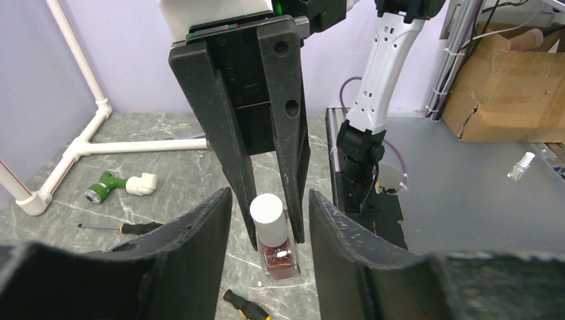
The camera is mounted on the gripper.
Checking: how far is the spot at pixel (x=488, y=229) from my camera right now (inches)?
It's about 21.2 inches away.

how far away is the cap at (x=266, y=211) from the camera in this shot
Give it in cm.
Its depth is about 13.3 centimetres.

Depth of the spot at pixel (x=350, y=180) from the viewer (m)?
Approximately 0.613 metres.

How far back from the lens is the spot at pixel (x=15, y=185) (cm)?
53.4 centimetres, roughly.

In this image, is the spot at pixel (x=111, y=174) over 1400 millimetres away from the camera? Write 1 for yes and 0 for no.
0

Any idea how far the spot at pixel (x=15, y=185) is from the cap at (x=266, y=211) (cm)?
~63.5 centimetres

